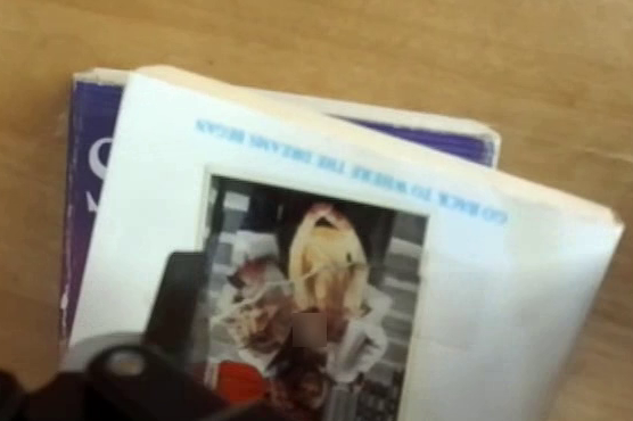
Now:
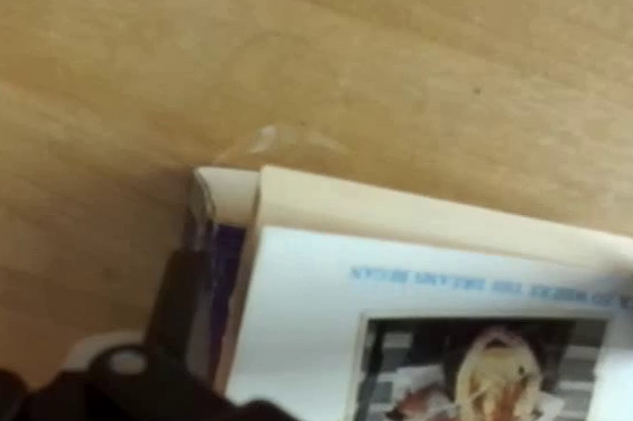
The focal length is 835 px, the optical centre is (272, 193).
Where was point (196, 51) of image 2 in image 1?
[3, 58]
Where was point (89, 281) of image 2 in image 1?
out of view
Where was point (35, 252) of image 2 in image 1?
out of view
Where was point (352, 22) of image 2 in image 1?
[107, 18]
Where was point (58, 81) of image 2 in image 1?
out of view
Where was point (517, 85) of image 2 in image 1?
[240, 53]
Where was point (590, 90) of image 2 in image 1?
[298, 49]
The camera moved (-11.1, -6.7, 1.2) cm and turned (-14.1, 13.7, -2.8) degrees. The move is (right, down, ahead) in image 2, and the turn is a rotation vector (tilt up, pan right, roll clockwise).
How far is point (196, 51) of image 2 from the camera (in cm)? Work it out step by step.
In image 1: (3, 58)
Lens distortion: small
With the camera's turn undone = (3, 58) rotated by (14.1, -13.7, 2.8) degrees = (-262, -221)
Disparity in x = -262 - 196 = -458 px
Pixels from centre = -262 - 272 = -534 px
Depth = (focal length * move right - pixels from centre * move ahead) / disparity = (835 * (-11.1) - (-534) * 1.2) / (-458) = (-9268.5 - (-640.8)) / (-458) = -8627.7 / (-458) = 18.8 cm
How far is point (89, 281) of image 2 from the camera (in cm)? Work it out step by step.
In image 1: out of view, so can't triangulate
Depth by eye ~ 21.6 cm
